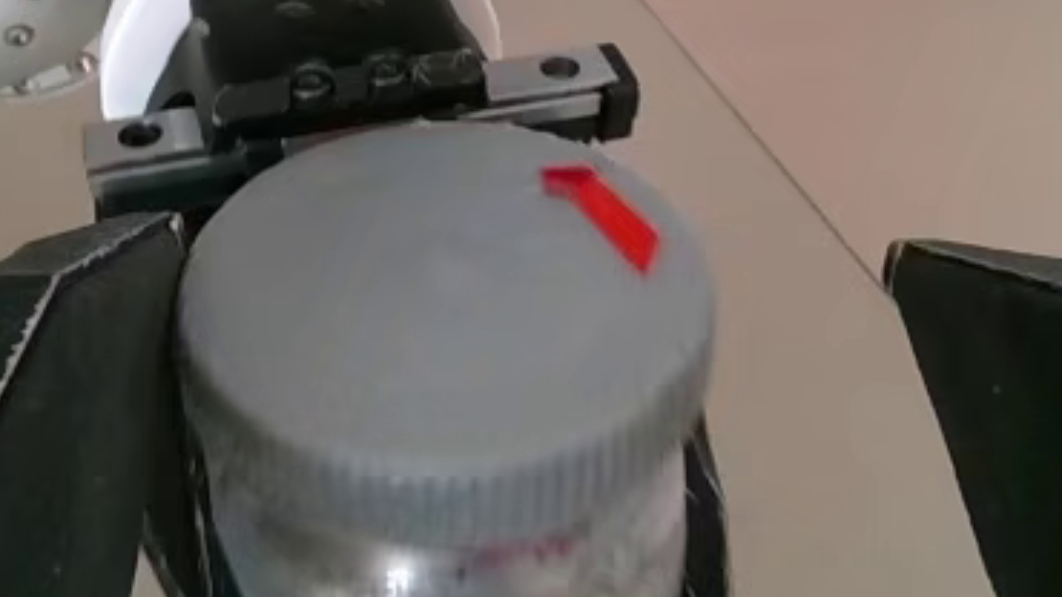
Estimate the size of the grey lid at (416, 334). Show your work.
Physical size ~ 4.3 cm
Edges: (182, 334), (710, 334)
Apparent size = 710 - 182 = 528 px
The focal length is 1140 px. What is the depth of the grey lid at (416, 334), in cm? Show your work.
Depth = focal length * physical size / apparent size = 1140 * 4.3 / 528 = 9.3 cm
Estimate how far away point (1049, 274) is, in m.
0.082
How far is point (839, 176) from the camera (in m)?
0.472
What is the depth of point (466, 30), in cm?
15.2
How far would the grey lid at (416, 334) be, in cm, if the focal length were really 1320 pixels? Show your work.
Depth = focal length * physical size / apparent size = 1320 * 4.3 / 528 = 10.8 cm
